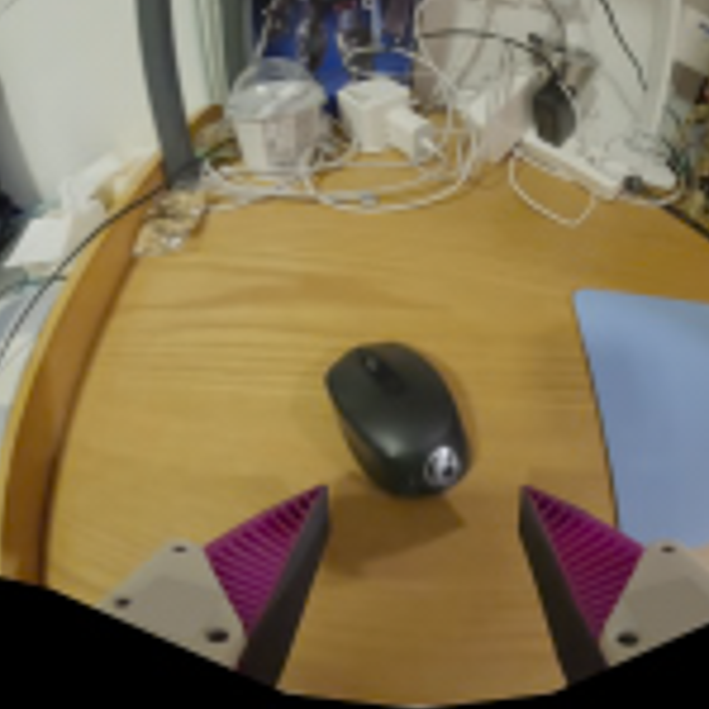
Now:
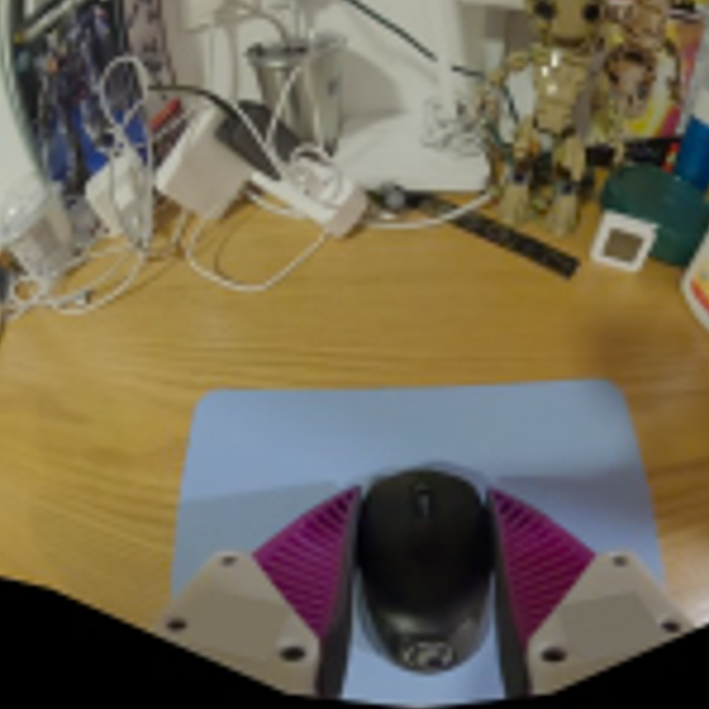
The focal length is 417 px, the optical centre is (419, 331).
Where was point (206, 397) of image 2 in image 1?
[577, 293]
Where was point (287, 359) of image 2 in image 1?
[619, 274]
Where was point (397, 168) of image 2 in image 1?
[630, 162]
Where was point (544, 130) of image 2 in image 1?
out of view
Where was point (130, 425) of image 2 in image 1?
[513, 312]
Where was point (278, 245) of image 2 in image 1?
[564, 195]
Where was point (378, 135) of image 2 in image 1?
[593, 131]
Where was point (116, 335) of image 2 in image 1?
[446, 237]
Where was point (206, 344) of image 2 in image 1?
[554, 256]
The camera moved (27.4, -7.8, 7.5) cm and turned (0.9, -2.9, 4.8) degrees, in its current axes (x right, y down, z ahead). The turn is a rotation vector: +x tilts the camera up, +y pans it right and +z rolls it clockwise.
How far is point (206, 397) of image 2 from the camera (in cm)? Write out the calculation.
Same point in image 1: (577, 293)
Lens distortion: too large to triangulate
Depth ≈ 23.7 cm
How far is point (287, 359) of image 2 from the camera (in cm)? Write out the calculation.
Same point in image 1: (619, 274)
Lens distortion: too large to triangulate
Depth ≈ 25.6 cm
